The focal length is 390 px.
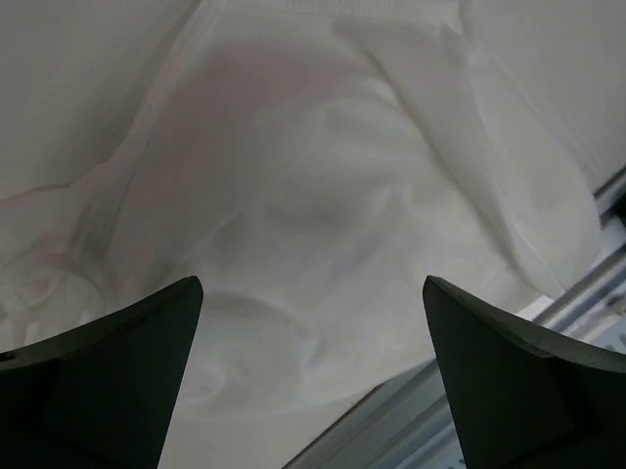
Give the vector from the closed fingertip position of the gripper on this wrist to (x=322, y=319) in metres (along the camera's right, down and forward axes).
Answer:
(0.006, 0.028, 0.068)

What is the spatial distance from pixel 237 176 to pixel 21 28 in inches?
3.73

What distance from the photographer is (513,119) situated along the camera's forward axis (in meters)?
0.19

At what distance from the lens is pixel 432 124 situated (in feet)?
0.60

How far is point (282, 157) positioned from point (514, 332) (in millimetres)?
122

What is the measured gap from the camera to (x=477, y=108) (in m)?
0.18

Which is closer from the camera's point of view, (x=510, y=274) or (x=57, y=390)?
(x=57, y=390)

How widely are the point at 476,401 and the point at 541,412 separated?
0.03m

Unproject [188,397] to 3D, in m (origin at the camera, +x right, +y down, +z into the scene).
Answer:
(-0.074, 0.092, 0.223)

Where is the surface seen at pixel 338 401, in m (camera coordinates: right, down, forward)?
(0.015, 0.103, 0.245)

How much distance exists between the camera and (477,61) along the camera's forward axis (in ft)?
0.57

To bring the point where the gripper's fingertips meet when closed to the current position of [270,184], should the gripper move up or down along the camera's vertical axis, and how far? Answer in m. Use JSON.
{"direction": "up", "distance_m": 0.044}

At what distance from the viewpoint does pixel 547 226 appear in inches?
8.40

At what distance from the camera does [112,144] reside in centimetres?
16.2

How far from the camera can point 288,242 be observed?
0.19m

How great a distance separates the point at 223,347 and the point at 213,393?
0.111 feet

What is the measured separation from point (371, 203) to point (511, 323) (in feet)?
0.35

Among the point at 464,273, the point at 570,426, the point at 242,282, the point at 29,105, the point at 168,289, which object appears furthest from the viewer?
the point at 464,273

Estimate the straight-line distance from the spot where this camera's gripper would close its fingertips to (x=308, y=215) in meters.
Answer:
0.05

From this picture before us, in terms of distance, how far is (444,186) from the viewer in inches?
7.74

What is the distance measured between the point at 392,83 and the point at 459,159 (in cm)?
5.2

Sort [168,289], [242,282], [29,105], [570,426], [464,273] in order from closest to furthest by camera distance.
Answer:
[570,426] → [168,289] → [29,105] → [242,282] → [464,273]

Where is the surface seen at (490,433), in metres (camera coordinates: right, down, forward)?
(0.044, 0.048, 0.095)

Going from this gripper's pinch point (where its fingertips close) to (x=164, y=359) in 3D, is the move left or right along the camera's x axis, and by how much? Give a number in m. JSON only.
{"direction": "left", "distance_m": 0.044}

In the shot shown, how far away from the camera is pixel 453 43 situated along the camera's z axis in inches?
6.64

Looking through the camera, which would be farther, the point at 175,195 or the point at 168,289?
the point at 175,195

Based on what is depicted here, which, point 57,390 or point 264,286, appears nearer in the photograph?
point 57,390
